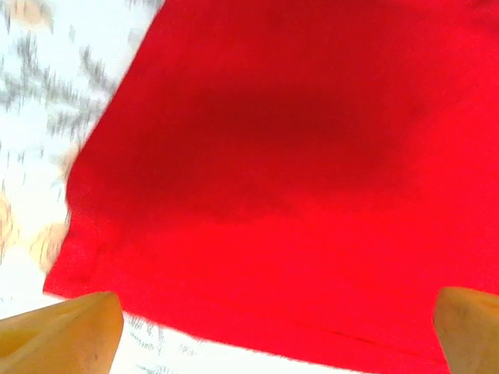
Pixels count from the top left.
> To get my fingers lined up with the cloth at pixel (308, 158), which way and how far do I move sideways? Tell me briefly.
0.6 in right, roughly.
> Tell me whether the hand should shift up or down, as the wrist camera sees it, to point at the cloth at pixel (308, 158). Tell me briefly.
Up from the camera's view.
> Camera distance of the cloth at pixel (308, 158)? Tell me briefly.
About 5.9 in.
